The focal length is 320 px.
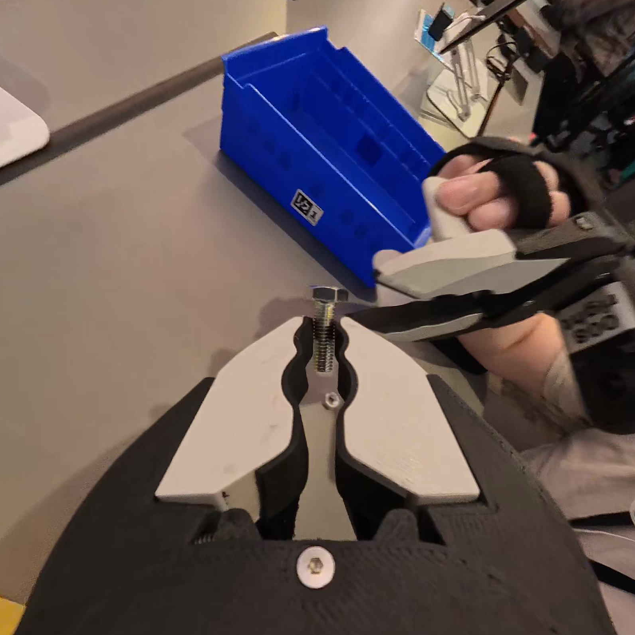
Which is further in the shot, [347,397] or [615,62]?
[615,62]

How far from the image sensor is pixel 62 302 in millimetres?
278

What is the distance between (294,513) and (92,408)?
0.19 meters

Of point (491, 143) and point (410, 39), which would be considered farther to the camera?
point (410, 39)

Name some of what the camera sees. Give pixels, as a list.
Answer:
- blue bin (315, 142)

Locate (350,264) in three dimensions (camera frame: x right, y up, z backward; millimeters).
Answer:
(45, 68, -435)

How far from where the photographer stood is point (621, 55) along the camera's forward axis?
4.882 feet

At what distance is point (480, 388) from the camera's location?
467 millimetres

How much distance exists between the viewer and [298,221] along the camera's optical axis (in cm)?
43.3

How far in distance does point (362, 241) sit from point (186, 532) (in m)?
0.37

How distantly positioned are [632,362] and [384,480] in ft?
0.59

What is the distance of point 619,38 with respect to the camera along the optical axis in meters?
1.47

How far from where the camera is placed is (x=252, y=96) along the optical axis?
1.123ft

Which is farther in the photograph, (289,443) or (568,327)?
(568,327)

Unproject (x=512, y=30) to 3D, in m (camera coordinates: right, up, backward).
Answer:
(0.801, 1.168, -1.401)

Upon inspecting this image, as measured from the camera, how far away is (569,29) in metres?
1.58

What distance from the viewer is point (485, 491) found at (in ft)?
0.20

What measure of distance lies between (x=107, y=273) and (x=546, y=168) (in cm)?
34.0
